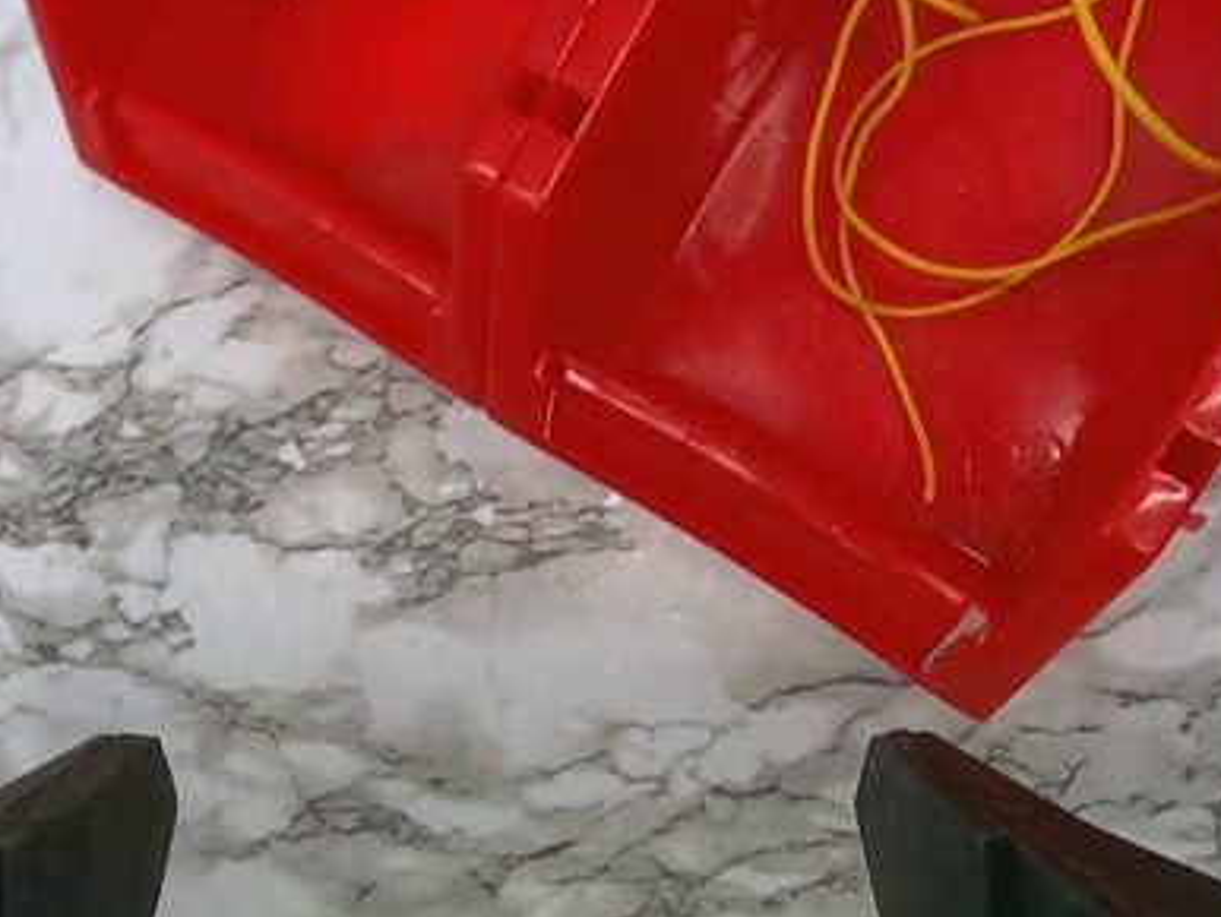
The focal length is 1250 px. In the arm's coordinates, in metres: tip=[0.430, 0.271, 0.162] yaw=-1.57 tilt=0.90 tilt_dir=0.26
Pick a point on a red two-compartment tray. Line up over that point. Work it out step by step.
Red two-compartment tray: at (472, 83)
Going straight down, the gripper lands at: (734, 681)
Error right in the picture ≈ -0.058 m
Error up in the picture ≈ 0.141 m
Picture right, in the arm's axes = (cos(yaw), sin(yaw)) = (cos(-1.57), sin(-1.57)) = (0.001, -1.000)
Picture up, in the arm's axes = (-sin(yaw), cos(yaw)) = (1.000, 0.001)
Move = error right × picture right + error up × picture up = -0.058 × (0.001, -1.000) + 0.141 × (1.000, 0.001) = (0.141, 0.058) m
New position = tip + move = (0.430, 0.271) + (0.141, 0.058) = (0.571, 0.329) m
Distance to move = √(0.141² + 0.058²) = 0.152 m
Lined up before the move (within 0.02 m)? 0.152 ≥ 0.02, so no
